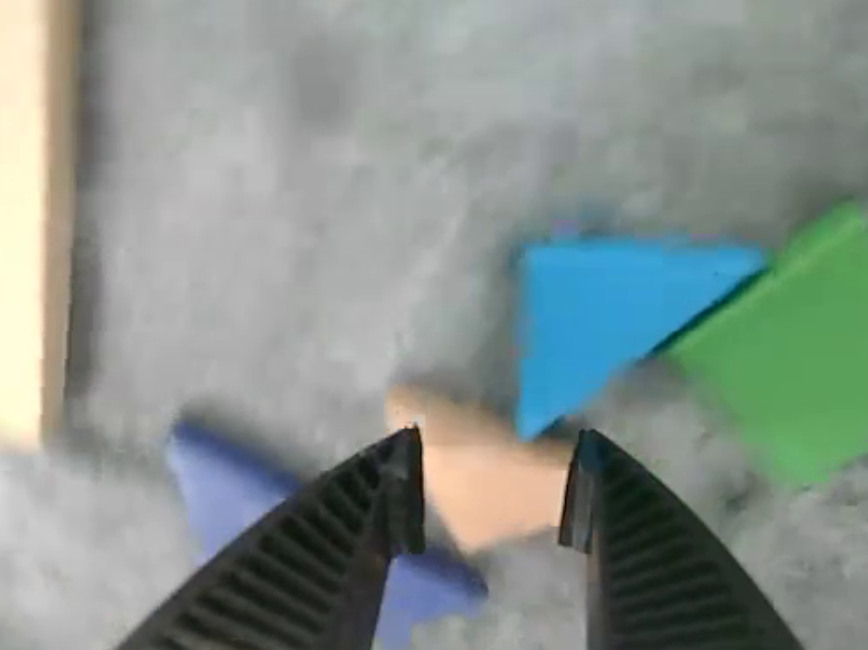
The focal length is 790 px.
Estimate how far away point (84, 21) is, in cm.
11.2
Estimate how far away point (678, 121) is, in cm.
11.6
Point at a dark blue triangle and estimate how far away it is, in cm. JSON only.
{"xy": [232, 490], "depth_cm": 13.5}
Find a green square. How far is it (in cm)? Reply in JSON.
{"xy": [825, 340], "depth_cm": 11.9}
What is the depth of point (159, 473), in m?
0.143
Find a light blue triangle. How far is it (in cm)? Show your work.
Location: (607, 323)
Opposite edges: (561, 237), (648, 350)
Span in the image = √((648 − 561)² + (350 − 237)²) = 143 px
Actual span ≈ 2.1 cm
Distance from the camera = focal length × actual span / span in the image = 790 × 2.1 / 143 = 11.6 cm
